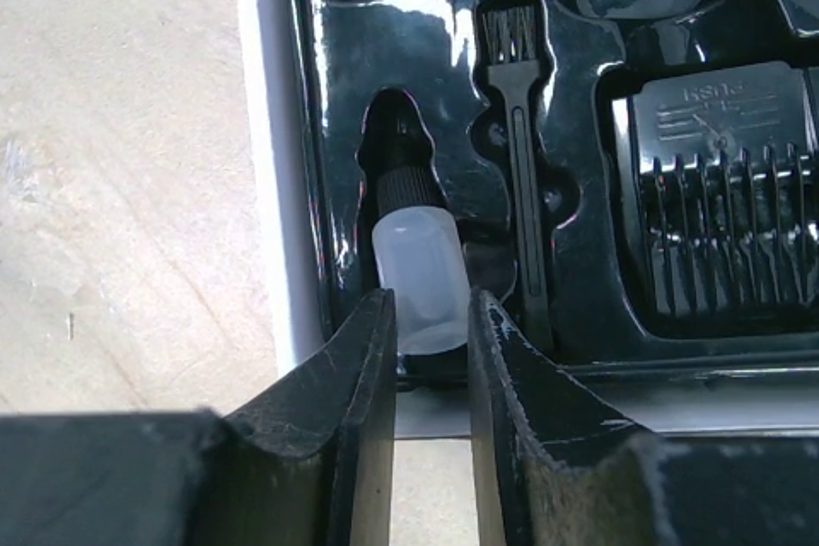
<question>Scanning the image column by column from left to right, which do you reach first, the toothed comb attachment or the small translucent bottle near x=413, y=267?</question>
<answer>the small translucent bottle</answer>
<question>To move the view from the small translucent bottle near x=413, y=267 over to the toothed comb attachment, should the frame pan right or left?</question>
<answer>right</answer>
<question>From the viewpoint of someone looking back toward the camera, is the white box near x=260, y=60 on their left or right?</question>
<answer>right</answer>
